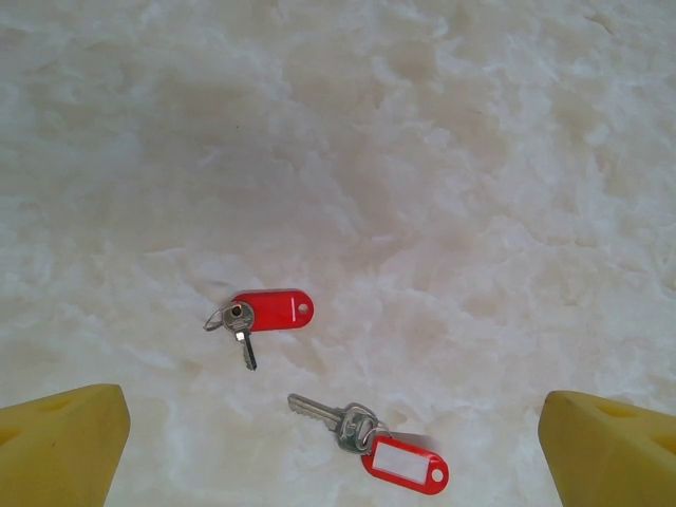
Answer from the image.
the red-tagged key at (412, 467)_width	0.9 inches.
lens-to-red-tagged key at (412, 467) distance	9.1 inches.
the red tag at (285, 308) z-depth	9.5 inches.
